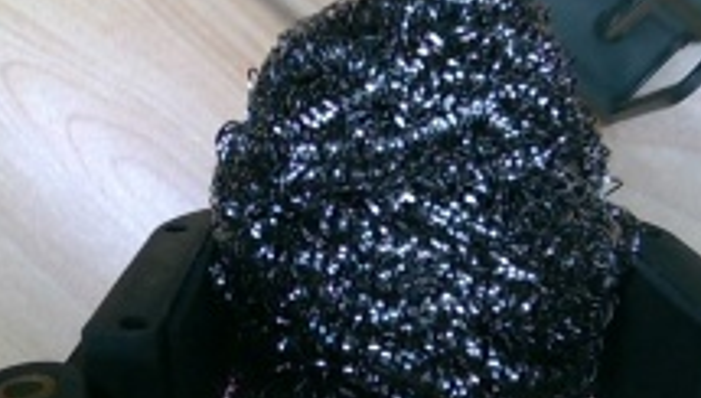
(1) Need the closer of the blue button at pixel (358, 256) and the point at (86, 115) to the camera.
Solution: no blue button in this image
(2) How far is the point at (679, 334) from the point at (409, 360) (inches)? Round it. Leave out the unit.
Solution: 1
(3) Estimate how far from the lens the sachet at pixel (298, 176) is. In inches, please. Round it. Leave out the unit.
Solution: can't see any sachet
